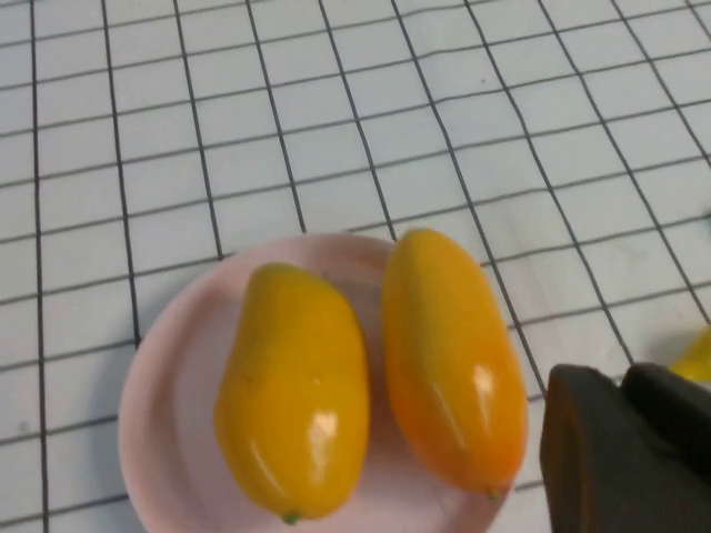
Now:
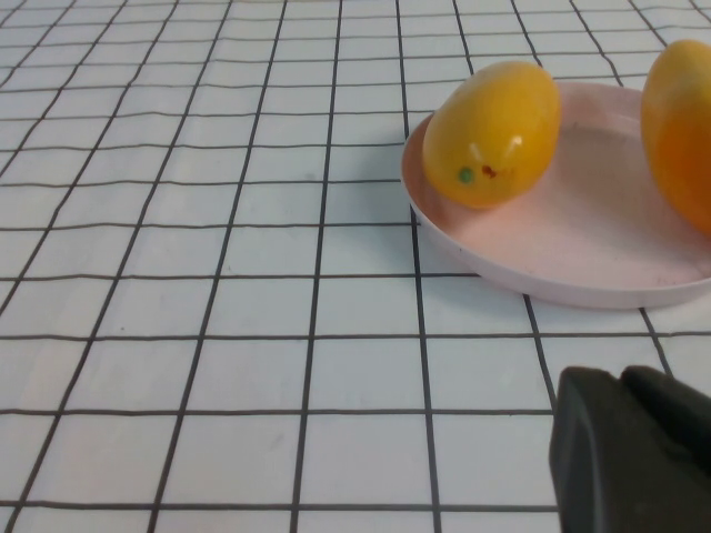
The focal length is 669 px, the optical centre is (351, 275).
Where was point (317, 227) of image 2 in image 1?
[39, 519]
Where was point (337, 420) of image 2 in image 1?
out of view
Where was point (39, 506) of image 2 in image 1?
out of view
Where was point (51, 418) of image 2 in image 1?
out of view
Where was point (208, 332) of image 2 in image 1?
out of view
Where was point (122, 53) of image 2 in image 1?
out of view
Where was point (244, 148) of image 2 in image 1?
out of view
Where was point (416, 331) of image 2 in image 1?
out of view
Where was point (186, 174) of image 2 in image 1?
out of view
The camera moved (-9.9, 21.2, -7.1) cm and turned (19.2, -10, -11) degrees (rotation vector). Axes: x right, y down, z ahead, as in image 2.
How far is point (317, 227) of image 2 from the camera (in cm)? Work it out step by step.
Match in image 1: (39, 519)
Lens distortion: small
Without the rotation = (39, 519) rotated by (-19.2, 10, 11) degrees = (63, 720)
Disparity in y = 720 - 227 = 493 px
Pixels from centre = 720 - 275 = 445 px
Depth = (focal length * move down - pixels from centre * move ahead) / disparity = (669 * 21.2 - 445 * (-7.1)) / 493 = (14182.8 - (-3159.5)) / 493 = 17342.3 / 493 = 35.2 cm
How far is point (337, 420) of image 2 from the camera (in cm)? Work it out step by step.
Match in image 1: out of view, so can't triangulate
Depth by eye ~ 25.8 cm
